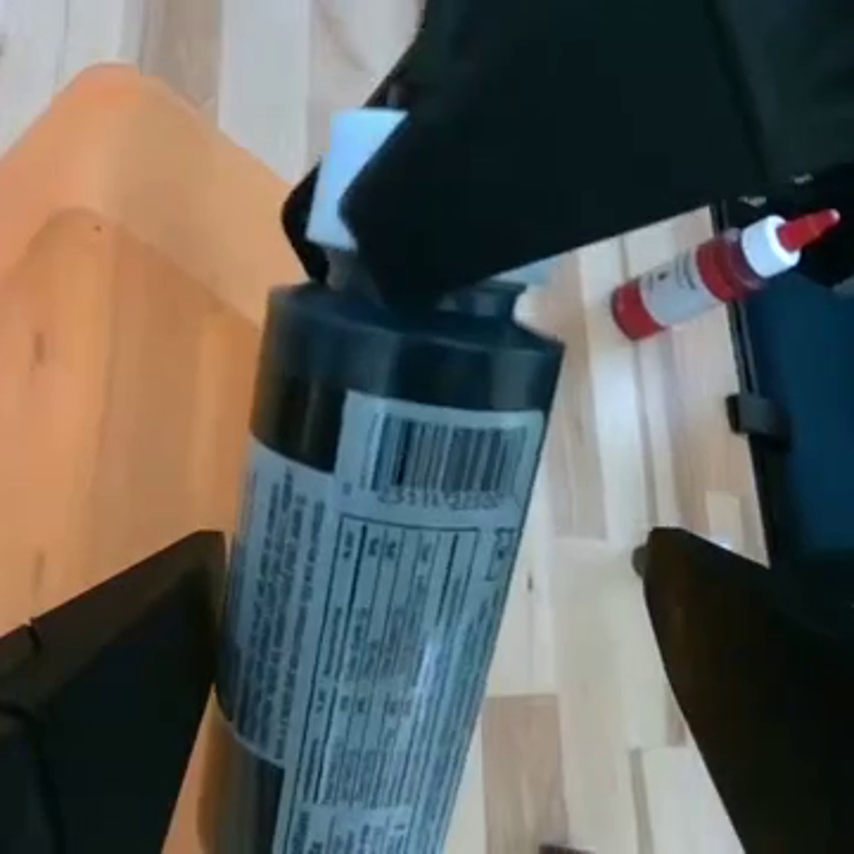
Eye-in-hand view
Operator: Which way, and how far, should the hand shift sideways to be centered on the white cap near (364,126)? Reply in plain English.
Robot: Lining my fingers up with the white cap near (364,126) takes a sideways move of 11 mm left.
